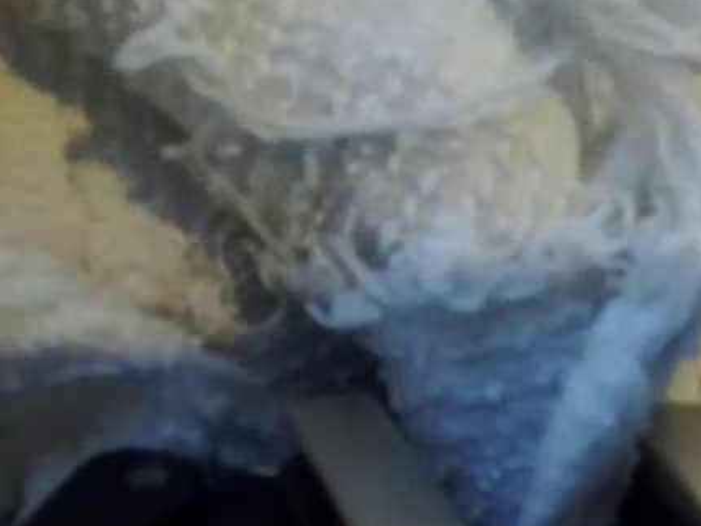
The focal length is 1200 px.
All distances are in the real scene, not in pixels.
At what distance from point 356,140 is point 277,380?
2.8 centimetres

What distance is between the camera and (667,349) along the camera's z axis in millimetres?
120

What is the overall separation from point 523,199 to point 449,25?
0.063 feet

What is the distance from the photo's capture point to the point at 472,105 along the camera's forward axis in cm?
12.0

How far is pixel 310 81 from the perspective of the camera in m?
0.121

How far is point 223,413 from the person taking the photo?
13.1 centimetres

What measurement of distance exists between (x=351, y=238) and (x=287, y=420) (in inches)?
0.82

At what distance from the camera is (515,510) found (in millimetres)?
122

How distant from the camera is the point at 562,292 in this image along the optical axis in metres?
0.119

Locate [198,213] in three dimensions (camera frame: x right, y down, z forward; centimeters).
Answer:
(-1.6, -0.5, 12.8)

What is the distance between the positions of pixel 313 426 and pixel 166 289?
0.071 feet

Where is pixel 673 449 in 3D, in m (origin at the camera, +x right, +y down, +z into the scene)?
(0.032, 0.019, 0.123)

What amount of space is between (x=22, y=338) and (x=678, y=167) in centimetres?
6.8

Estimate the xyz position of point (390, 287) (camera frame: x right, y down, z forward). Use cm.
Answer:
(0.4, 0.2, 11.9)

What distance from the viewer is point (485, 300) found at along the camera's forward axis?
0.386ft

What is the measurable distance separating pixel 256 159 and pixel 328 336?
0.069ft

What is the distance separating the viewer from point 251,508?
123 mm

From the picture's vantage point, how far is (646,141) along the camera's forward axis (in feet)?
0.397
